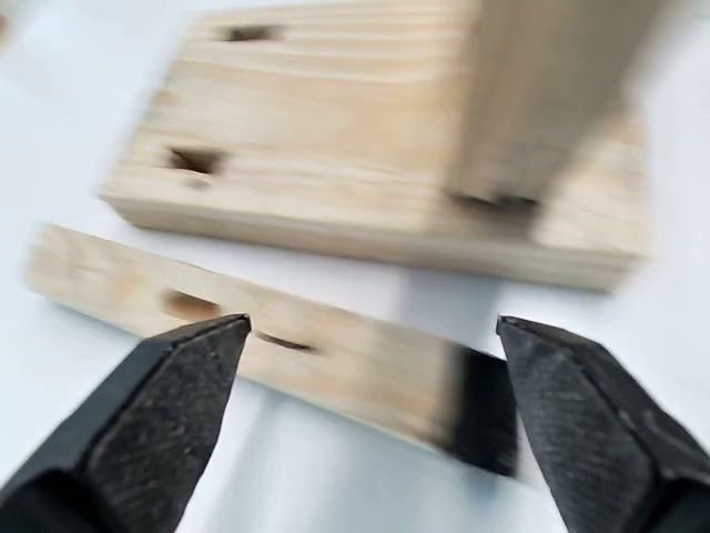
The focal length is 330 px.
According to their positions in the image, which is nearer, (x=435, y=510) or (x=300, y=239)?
(x=435, y=510)

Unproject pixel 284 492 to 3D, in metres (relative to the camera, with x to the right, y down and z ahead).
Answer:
(-0.031, 0.075, 0.127)

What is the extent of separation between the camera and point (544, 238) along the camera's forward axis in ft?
0.397

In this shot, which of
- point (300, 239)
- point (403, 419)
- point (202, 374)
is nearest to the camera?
point (202, 374)

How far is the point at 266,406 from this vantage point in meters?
0.139

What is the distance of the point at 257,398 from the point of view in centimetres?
14.1

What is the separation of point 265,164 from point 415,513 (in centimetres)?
15.6

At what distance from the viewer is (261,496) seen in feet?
0.420

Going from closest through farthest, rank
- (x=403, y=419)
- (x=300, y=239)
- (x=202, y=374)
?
(x=202, y=374), (x=403, y=419), (x=300, y=239)

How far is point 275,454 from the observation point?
13.2cm

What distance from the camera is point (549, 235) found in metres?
0.121

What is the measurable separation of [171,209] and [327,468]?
14.2 cm

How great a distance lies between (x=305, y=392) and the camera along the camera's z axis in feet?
0.409

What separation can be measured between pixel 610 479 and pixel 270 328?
115 mm

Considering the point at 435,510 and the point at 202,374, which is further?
the point at 435,510

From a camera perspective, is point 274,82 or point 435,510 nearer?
point 435,510

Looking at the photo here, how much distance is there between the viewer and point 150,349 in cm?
6.6

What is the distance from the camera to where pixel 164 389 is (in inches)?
2.44

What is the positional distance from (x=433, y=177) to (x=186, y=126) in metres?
0.135

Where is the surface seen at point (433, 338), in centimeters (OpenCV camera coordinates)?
(2.4, 1.6, 12.1)

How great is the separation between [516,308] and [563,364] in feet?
0.236

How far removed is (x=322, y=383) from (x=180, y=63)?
205 millimetres

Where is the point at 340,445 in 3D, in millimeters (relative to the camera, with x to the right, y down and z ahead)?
(-10, 58, 128)
